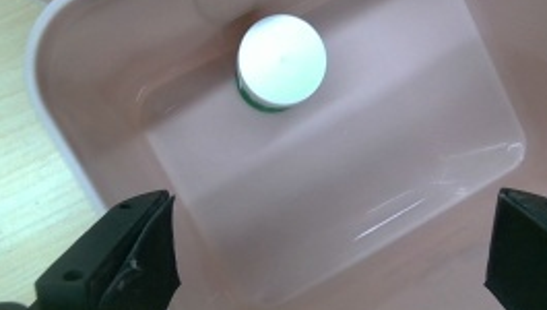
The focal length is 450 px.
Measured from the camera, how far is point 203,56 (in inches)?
10.10

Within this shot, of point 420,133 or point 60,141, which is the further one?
point 420,133

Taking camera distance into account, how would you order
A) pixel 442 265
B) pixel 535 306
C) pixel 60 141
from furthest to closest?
1. pixel 442 265
2. pixel 60 141
3. pixel 535 306

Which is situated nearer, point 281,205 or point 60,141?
point 60,141

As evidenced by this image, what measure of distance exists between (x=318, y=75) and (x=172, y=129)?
0.093 m

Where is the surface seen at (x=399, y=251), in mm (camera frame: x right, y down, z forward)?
(75, 57, 259)

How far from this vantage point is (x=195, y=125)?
0.256m

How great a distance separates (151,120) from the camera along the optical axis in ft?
0.830

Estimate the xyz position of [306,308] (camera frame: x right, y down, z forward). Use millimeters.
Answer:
(19, 88, 252)

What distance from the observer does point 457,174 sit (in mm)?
275

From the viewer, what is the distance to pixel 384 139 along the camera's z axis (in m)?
0.269

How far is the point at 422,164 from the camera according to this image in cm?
27.2

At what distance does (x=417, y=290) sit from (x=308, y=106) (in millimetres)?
119

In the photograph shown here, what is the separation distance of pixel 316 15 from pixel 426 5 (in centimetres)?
6.8

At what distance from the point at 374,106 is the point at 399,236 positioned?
0.081 meters

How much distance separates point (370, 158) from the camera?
0.880ft

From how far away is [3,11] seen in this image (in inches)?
9.57

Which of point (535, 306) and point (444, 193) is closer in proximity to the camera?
point (535, 306)

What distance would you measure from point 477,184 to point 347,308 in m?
0.122

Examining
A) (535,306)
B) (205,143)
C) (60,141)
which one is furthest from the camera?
(205,143)

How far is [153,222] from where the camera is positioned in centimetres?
8.6

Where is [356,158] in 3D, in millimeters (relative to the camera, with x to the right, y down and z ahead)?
(50, 2, 267)
